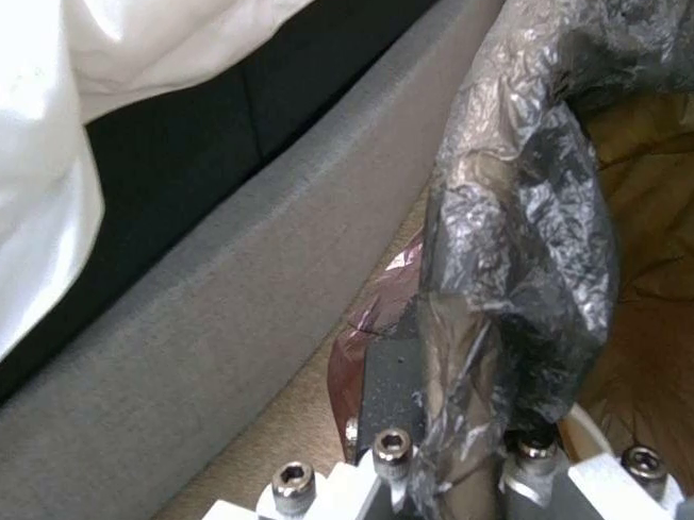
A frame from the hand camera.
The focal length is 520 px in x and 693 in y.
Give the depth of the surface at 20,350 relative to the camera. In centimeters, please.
approximately 39.4 cm
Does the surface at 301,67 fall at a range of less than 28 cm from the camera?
no
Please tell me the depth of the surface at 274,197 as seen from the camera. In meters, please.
approximately 0.568 m
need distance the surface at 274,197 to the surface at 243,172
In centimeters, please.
approximately 5.3 cm
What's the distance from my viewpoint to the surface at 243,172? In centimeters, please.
approximately 52.3 cm
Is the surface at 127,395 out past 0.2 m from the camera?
yes
